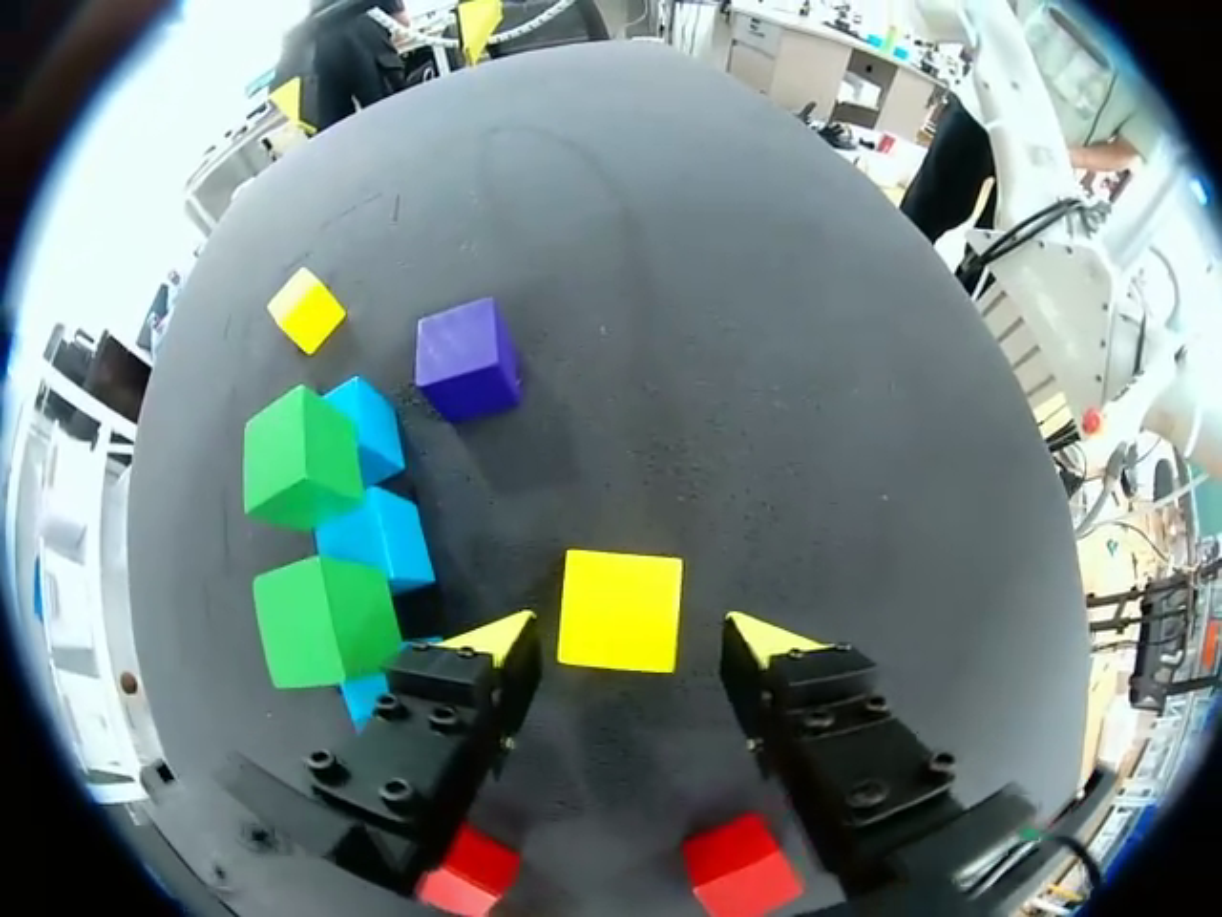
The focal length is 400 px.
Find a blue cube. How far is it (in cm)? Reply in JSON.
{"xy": [379, 449], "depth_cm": 12.2}
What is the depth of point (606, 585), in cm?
10.0
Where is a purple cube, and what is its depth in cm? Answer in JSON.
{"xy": [468, 381], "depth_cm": 12.3}
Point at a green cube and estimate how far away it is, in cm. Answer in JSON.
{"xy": [298, 457], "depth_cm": 7.9}
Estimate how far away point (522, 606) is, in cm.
12.6
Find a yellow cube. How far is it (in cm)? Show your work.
Pixel: (621, 597)
Endpoints: (561, 607), (679, 616)
Size in pixels = √((679 - 561)² + (616 - 607)²) = 118 px
True size ≈ 3.1 cm
Distance = focal length × true size / size in pixels = 400 × 3.1 / 118 = 10.5 cm
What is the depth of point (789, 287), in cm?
16.9
